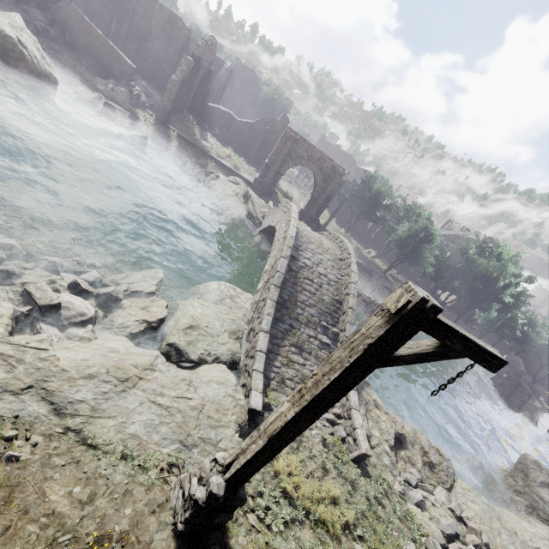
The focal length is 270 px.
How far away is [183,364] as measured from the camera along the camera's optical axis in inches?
306

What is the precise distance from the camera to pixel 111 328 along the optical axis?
7328 millimetres

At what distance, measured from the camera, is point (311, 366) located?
10195 millimetres

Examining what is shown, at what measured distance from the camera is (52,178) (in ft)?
41.6

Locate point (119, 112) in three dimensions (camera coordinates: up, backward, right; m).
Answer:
(12.57, -21.34, -12.04)

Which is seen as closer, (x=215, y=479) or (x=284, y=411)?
(x=284, y=411)

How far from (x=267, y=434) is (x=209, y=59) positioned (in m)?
35.3

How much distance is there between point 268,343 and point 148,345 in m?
3.57

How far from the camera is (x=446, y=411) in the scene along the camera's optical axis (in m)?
20.7

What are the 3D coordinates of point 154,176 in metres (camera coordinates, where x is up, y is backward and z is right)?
(7.19, -20.09, -8.76)

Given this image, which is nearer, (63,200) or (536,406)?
(63,200)

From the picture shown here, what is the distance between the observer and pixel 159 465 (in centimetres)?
486

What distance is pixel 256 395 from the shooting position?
7.25m

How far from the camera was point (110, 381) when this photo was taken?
548 cm

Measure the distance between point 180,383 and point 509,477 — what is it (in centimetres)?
1884

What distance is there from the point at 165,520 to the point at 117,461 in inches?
50.1

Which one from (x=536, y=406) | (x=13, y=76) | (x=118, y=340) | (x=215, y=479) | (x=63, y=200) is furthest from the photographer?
(x=536, y=406)

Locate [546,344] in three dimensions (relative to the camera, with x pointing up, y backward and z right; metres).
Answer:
(-11.16, -43.81, 43.47)

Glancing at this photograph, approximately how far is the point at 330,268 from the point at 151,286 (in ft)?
27.4

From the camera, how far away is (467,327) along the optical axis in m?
51.6

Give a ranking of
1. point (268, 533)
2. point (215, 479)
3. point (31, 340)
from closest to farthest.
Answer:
point (215, 479)
point (268, 533)
point (31, 340)

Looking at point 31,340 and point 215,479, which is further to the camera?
point 31,340

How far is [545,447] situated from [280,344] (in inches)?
1447
